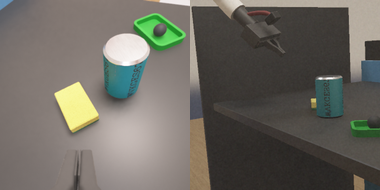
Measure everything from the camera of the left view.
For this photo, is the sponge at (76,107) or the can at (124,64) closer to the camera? The can, it seems.
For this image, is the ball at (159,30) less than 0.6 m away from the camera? Yes.
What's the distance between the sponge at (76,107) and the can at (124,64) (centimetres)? I get 12.3 cm.
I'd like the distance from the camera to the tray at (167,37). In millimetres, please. About 388 mm.
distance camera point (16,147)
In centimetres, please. It's about 27.0 cm away.
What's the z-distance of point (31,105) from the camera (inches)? Around 12.5 in.
